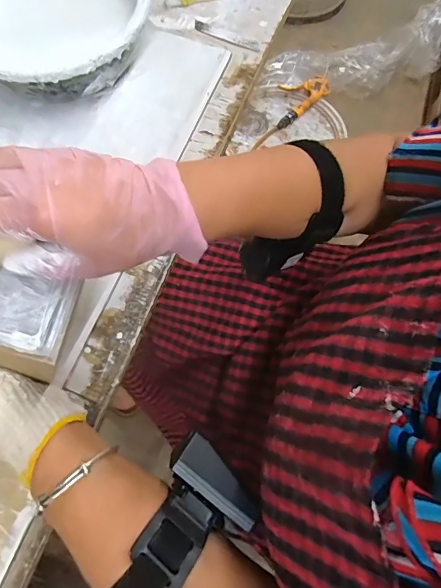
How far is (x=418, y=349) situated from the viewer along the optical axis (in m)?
0.214

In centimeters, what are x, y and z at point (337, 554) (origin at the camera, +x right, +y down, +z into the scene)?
(5.4, 11.8, 21.5)

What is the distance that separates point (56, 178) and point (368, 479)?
210 millimetres

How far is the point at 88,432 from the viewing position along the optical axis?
302 mm

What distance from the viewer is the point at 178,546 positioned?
273mm

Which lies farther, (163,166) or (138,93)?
(138,93)

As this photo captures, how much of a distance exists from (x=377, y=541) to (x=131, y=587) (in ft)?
0.521

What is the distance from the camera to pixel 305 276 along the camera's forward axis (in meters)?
0.456

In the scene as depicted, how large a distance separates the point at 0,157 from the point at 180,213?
4.50 inches

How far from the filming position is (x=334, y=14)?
1.414m

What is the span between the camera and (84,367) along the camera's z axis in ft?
1.216

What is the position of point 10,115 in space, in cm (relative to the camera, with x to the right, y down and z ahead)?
(-24.5, -20.9, 42.8)

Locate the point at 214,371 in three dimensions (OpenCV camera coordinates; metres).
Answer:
(-0.010, 0.085, 0.501)

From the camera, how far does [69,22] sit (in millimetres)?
457

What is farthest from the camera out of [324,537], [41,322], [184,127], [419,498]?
[184,127]

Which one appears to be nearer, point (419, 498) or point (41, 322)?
point (419, 498)

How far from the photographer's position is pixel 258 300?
457 mm

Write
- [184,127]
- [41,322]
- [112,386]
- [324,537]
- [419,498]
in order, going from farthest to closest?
[184,127] → [112,386] → [41,322] → [324,537] → [419,498]

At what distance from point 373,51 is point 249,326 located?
1362 mm

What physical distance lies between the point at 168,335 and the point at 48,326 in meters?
0.242

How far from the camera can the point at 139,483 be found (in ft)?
0.961

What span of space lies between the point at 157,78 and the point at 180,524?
454mm
